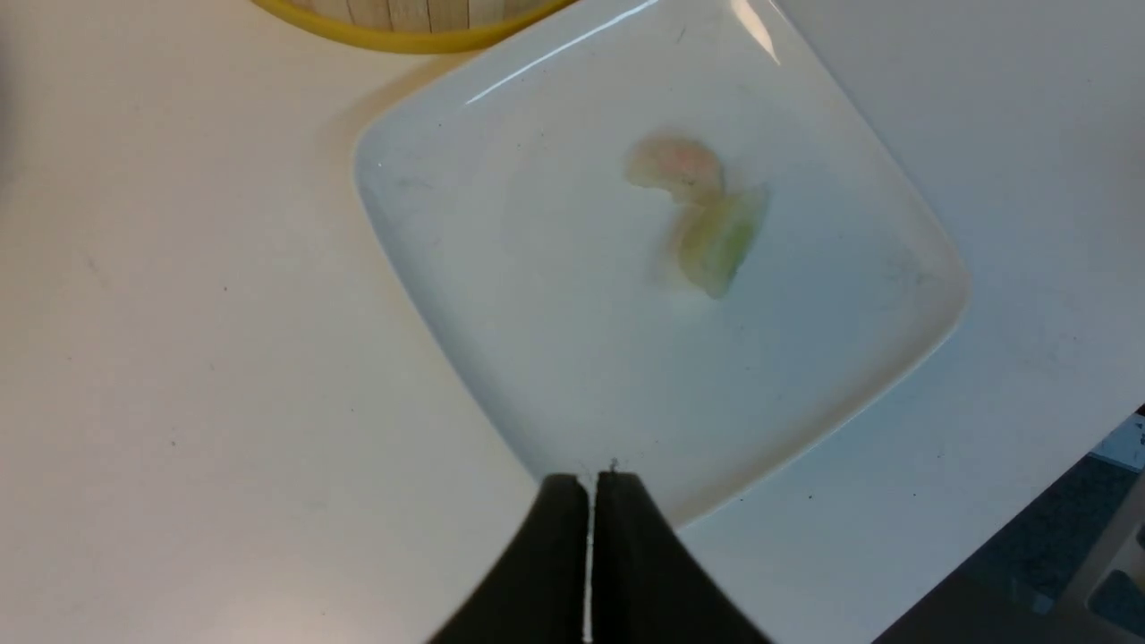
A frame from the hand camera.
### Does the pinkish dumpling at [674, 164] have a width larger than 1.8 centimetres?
yes

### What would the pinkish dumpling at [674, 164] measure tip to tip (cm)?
Estimated 4.6 centimetres.

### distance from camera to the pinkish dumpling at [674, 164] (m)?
Its depth is about 0.392 metres.

